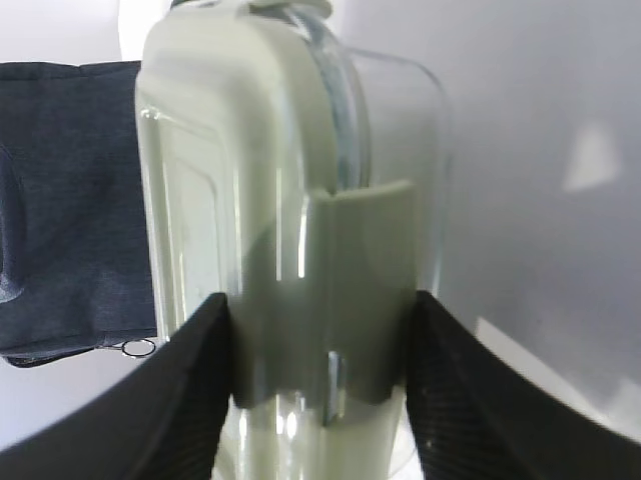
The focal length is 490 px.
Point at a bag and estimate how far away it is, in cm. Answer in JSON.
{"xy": [76, 294], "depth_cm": 38.2}
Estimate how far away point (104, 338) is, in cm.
41.2
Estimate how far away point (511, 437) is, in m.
0.064
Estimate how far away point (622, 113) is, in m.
0.090
